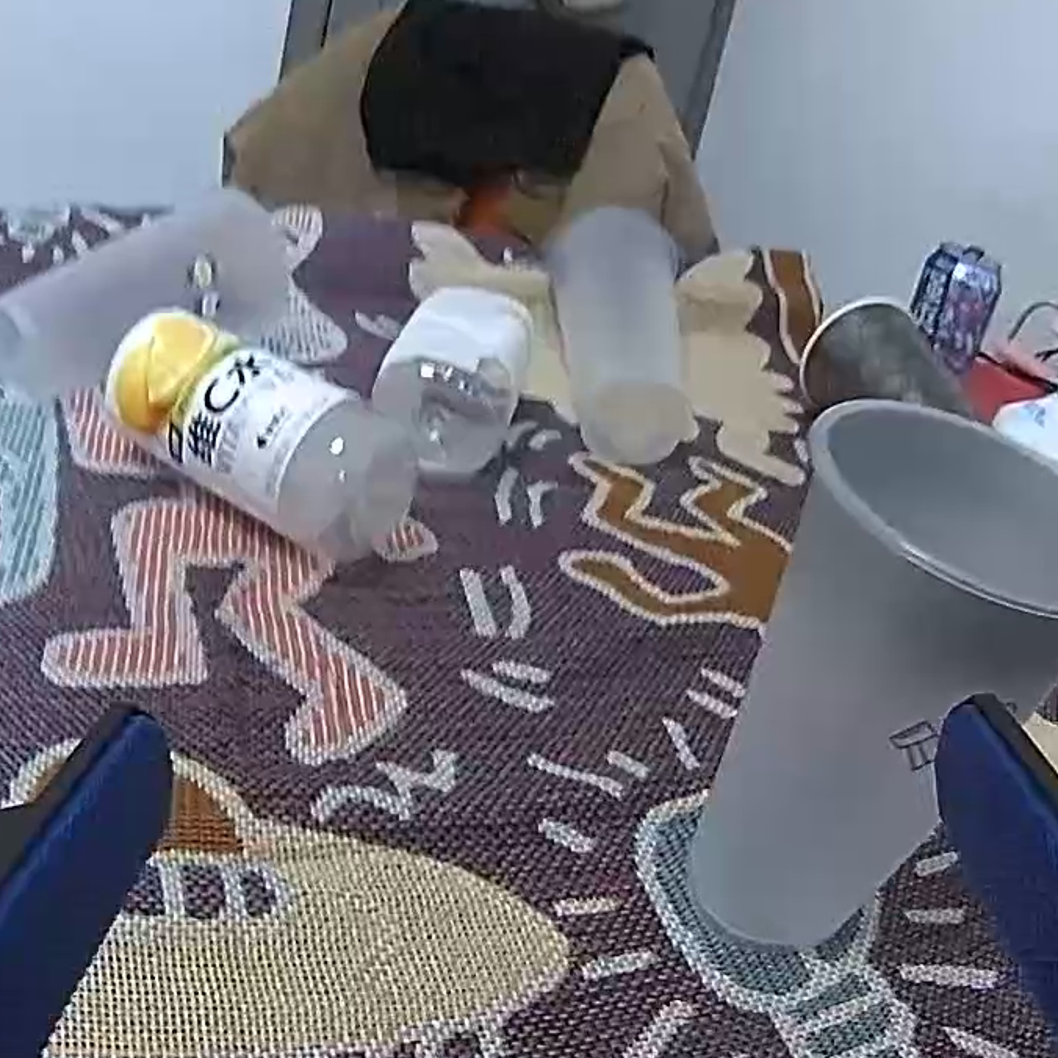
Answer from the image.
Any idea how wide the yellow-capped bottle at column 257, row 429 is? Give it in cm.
5.9 centimeters
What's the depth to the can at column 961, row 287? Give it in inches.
26.8 inches
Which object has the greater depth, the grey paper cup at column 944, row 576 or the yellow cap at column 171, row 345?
the yellow cap
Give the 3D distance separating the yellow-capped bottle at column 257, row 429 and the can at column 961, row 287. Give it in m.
0.546 meters
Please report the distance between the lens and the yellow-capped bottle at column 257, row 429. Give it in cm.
35.4 centimeters
